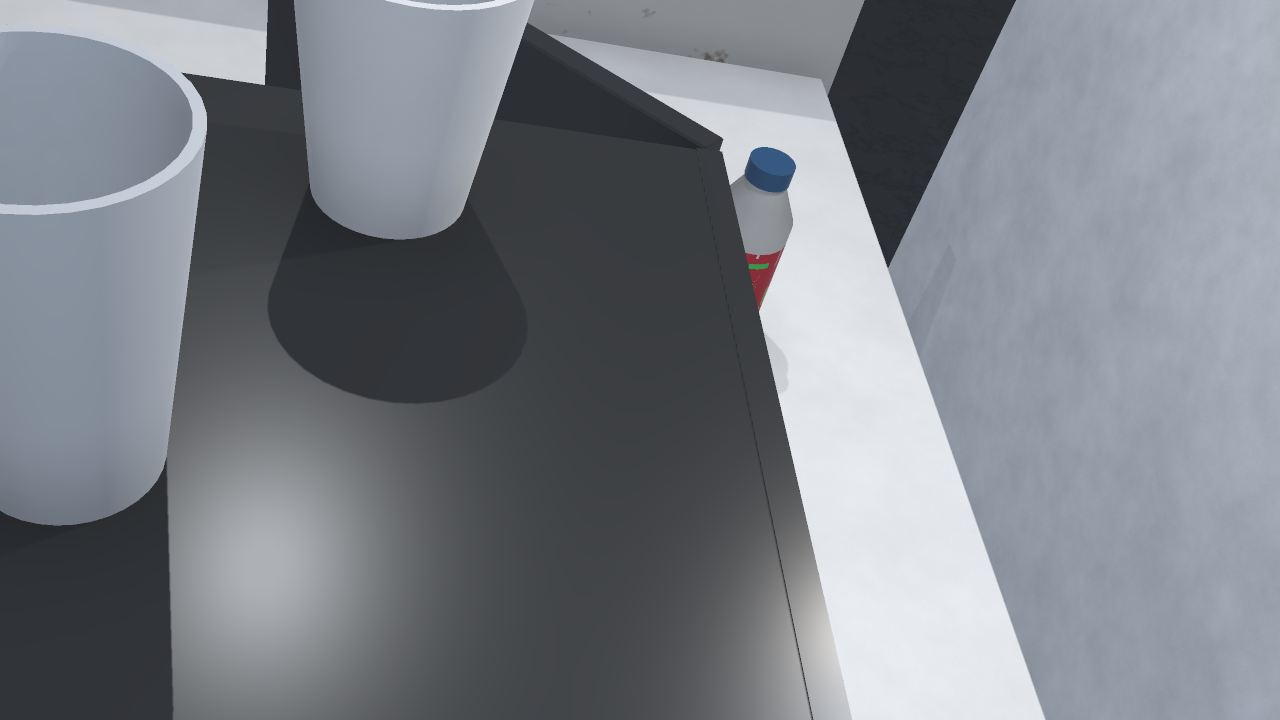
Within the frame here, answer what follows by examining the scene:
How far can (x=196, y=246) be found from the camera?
1.362 feet

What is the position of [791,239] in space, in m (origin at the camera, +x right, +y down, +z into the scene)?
(0.116, -0.093, 0.972)

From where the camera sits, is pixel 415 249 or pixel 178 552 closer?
pixel 178 552

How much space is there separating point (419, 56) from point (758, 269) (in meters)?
0.463

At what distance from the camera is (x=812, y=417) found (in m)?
0.832

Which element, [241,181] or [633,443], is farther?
[241,181]

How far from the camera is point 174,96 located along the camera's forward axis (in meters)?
0.292

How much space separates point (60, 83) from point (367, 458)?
0.130 metres

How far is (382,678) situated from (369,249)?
6.60 inches

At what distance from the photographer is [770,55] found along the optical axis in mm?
1143

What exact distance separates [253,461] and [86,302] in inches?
3.77

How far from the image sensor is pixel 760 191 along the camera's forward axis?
2.601 ft

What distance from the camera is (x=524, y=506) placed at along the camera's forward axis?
0.369m

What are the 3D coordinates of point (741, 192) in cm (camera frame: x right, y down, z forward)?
(6.4, -10.6, 79.9)

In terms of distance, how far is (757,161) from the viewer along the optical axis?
0.788 meters

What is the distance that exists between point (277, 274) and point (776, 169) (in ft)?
1.423

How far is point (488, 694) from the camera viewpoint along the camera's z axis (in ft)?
1.057

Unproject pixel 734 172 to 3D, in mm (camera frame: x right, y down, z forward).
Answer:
(76, -151, 1020)

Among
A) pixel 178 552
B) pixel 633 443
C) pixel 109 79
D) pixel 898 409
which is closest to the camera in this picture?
pixel 109 79

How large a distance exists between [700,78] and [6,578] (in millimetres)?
882

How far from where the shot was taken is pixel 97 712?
0.295 m

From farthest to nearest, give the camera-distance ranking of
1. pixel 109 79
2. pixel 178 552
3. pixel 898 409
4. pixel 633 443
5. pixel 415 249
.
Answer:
pixel 898 409 > pixel 415 249 > pixel 633 443 > pixel 178 552 > pixel 109 79

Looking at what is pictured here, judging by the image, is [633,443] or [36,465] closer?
[36,465]
